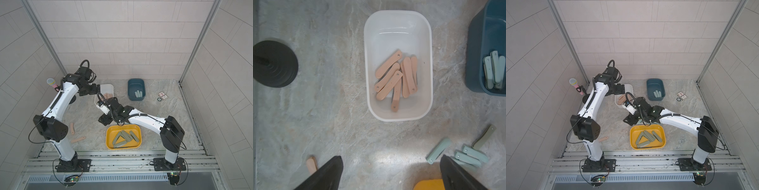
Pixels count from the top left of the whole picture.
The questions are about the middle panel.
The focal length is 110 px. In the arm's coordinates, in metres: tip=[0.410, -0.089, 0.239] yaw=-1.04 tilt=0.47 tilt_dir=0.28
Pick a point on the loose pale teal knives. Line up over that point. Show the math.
Loose pale teal knives: at (471, 154)
Going straight down, the gripper lands at: (383, 120)
Error right in the image ~ 0.281 m
Error up in the image ~ -0.118 m
Image right, in the arm's axes = (cos(yaw), sin(yaw)) = (cos(-1.04), sin(-1.04)) = (0.506, -0.862)
Image up, in the arm's axes = (-sin(yaw), cos(yaw)) = (0.862, 0.506)
Move = error right * image right + error up * image up = 0.281 * (0.506, -0.862) + (-0.118) * (0.862, 0.506) = (0.040, -0.302) m
New position = tip + move = (0.410, -0.089) + (0.040, -0.302) = (0.450, -0.391) m
Distance to move = sqrt(0.040**2 + (-0.302)**2) = 0.305 m
Already lined up (within 0.02 m)? 0.305 >= 0.02, so no
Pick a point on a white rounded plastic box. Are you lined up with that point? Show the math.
White rounded plastic box: at (396, 37)
Going straight down, the gripper lands at: (383, 120)
Error right in the image ~ 0.042 m
Error up in the image ~ 0.213 m
Image right, in the arm's axes = (cos(yaw), sin(yaw)) = (cos(-1.04), sin(-1.04)) = (0.506, -0.862)
Image up, in the arm's axes = (-sin(yaw), cos(yaw)) = (0.862, 0.506)
Move = error right * image right + error up * image up = 0.042 * (0.506, -0.862) + 0.213 * (0.862, 0.506) = (0.205, 0.072) m
New position = tip + move = (0.410, -0.089) + (0.205, 0.072) = (0.615, -0.017) m
Distance to move = sqrt(0.205**2 + 0.072**2) = 0.217 m
Lined up (within 0.02 m)? 0.217 >= 0.02, so no
